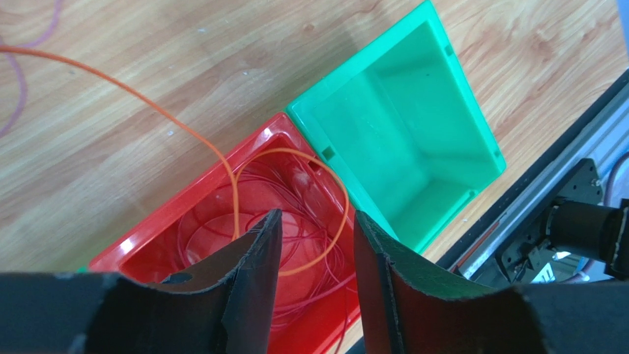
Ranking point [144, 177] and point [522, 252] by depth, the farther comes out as point [522, 252].
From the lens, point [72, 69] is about 7.7 inches away.
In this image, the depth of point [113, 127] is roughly 8.1 inches.
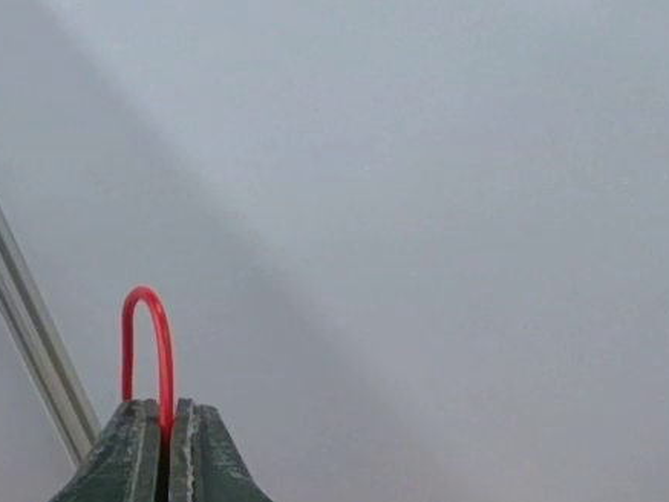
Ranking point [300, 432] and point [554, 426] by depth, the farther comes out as point [300, 432].
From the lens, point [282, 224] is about 26.6 inches away.
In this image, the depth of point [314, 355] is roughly 28.6 inches.
